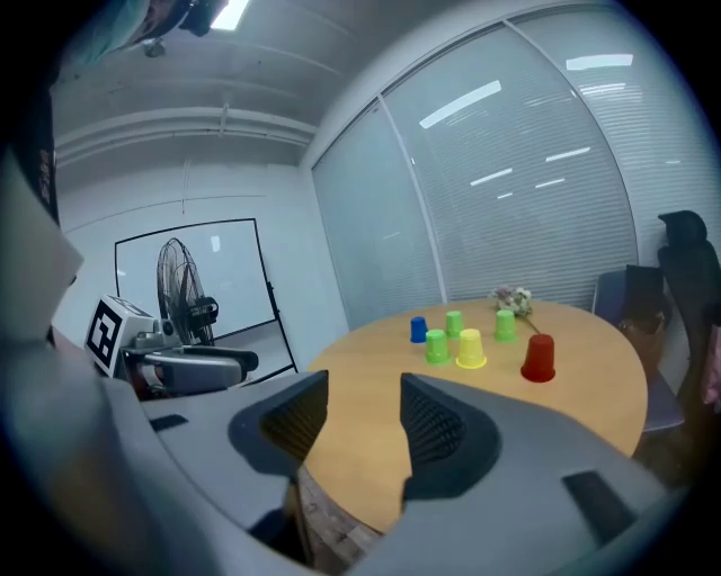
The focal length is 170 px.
Comparing how far the point at (x=238, y=290) and the point at (x=410, y=403) are from the camera, the farther is the point at (x=238, y=290).
Of the point at (x=355, y=145) and the point at (x=469, y=377), the more remote from the camera is the point at (x=355, y=145).
The camera sees the point at (x=273, y=333) at a depth of 1.46 m.
Of the point at (x=383, y=246) and the point at (x=354, y=309), the one nearer the lens is the point at (x=383, y=246).
The actual distance between the point at (x=354, y=309) and the point at (x=273, y=333) is close to 0.81 m.
